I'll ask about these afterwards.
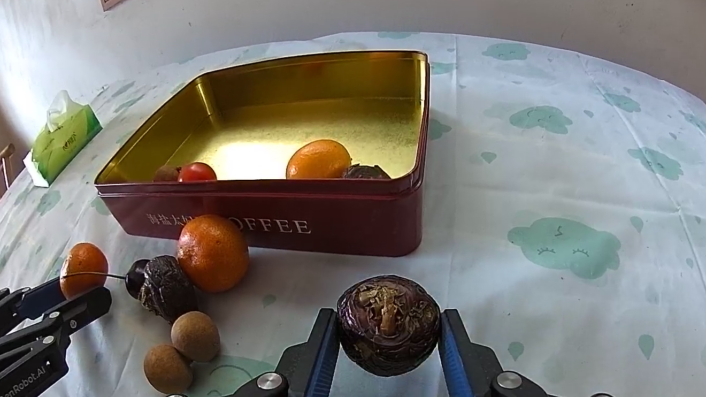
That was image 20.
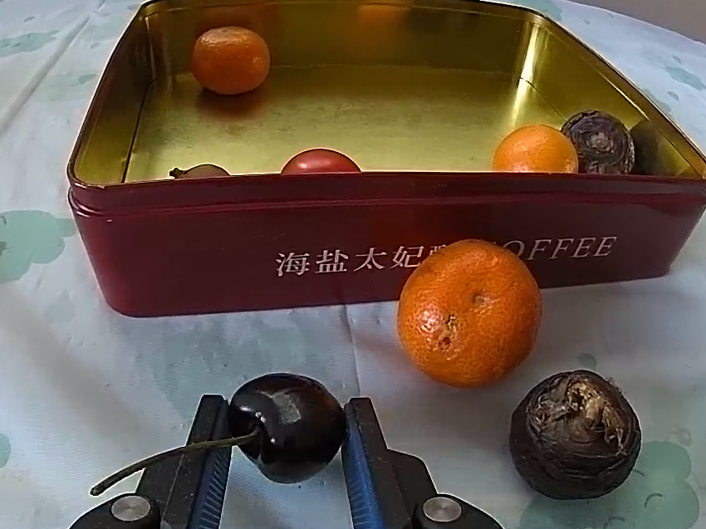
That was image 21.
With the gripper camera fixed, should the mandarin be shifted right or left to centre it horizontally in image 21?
left
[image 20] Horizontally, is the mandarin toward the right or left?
left
